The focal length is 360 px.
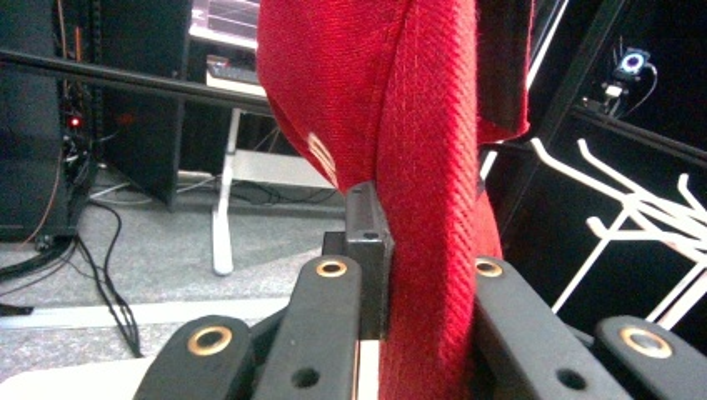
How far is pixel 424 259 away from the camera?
2.93 inches

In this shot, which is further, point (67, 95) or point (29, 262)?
point (67, 95)

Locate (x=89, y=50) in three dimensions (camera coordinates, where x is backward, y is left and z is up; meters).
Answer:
(-1.446, 1.061, 0.601)

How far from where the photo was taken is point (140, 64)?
4.341 feet

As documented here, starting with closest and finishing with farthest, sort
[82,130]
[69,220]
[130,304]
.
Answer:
[130,304] < [69,220] < [82,130]

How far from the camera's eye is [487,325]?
0.062 meters

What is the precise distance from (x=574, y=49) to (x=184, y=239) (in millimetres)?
1682

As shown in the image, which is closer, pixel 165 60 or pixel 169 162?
pixel 165 60

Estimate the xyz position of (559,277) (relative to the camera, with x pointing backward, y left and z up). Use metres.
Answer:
(-1.383, -0.801, -0.302)

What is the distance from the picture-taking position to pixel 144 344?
106.0cm

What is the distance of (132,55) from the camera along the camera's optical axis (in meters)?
1.347

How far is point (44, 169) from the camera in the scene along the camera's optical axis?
1.118 m

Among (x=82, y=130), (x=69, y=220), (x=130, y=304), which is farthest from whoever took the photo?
(x=82, y=130)

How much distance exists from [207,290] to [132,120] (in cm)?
76.3

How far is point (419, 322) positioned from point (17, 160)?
1.439 m

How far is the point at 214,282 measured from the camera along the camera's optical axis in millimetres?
1347

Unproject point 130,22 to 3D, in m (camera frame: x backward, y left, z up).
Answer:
(-1.309, 0.808, 0.648)

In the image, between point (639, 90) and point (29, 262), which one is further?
point (639, 90)

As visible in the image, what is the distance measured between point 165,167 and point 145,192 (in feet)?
0.751

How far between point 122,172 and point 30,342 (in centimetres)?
82.9

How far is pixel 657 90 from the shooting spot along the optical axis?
125.2 cm

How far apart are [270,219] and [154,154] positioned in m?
0.616

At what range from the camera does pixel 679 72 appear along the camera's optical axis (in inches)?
47.53
